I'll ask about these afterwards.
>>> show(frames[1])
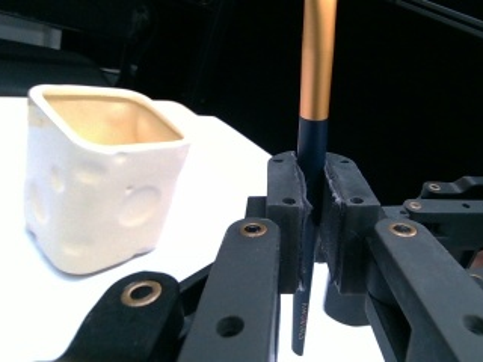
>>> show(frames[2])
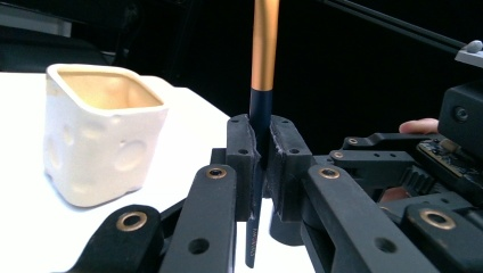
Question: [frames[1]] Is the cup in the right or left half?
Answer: left

